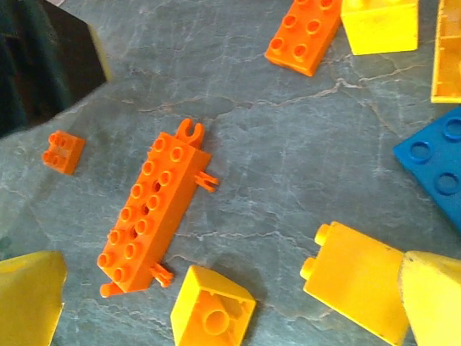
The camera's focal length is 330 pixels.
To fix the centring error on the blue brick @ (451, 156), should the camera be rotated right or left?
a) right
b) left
a
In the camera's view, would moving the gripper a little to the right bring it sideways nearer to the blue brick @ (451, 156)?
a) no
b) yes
b
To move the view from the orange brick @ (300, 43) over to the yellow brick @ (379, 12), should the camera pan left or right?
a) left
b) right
b
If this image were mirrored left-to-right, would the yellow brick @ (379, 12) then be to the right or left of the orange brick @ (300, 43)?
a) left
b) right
a
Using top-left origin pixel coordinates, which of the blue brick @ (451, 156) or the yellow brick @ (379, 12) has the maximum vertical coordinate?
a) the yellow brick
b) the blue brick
b
